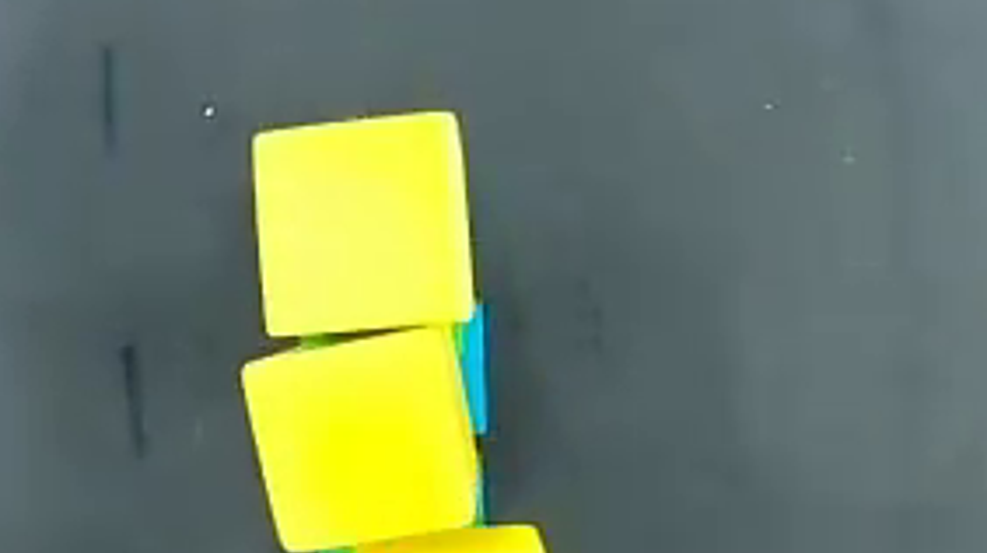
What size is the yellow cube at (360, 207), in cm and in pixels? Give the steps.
True span ≈ 3.0 cm
Edges: (353, 119), (371, 328)
Span in pixels = sqrt((371 - 353)^2 + (328 - 119)^2) = 210 px
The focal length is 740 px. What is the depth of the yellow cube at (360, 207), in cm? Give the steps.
Depth = focal length * true span / span in pixels = 740 * 3.0 / 210 = 10.6 cm
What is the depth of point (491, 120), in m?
0.188
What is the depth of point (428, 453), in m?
0.105
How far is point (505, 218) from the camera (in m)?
0.190
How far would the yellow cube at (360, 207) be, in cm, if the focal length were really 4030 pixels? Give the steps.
Depth = focal length * true span / span in pixels = 4030 * 3.0 / 210 = 57.6 cm
